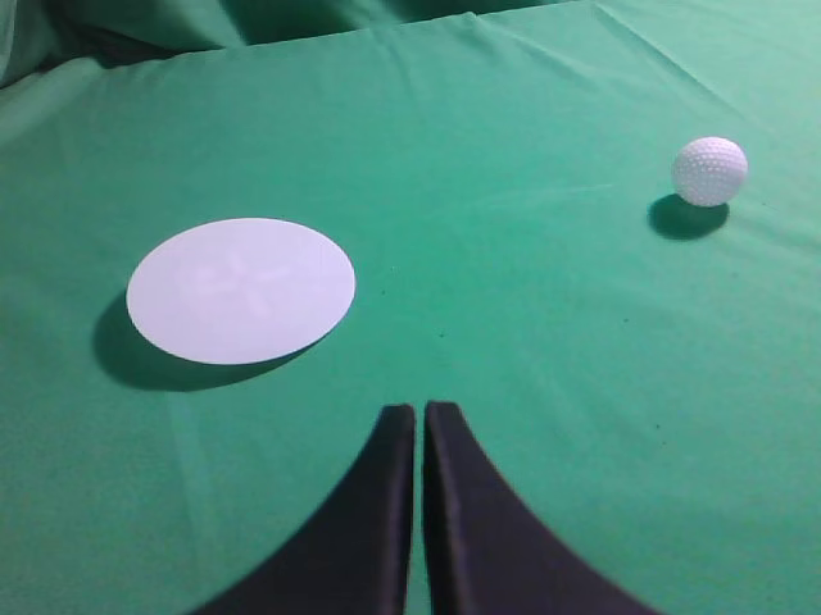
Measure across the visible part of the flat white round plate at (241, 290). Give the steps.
Physical size ~ 11.8 cm
Edge pixels: (127, 291), (354, 291)
Size in the image = 354 - 127 = 227 px
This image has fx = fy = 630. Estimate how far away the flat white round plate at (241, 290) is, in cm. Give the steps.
Distance = focal length * physical size / size in the image = 630 * 11.8 / 227 = 32.7 cm
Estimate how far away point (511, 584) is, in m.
0.065
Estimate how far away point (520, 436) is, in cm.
26.4
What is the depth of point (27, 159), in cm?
49.1
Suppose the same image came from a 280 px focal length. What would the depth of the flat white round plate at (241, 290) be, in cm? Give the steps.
Distance = focal length * physical size / size in the image = 280 * 11.8 / 227 = 14.6 cm
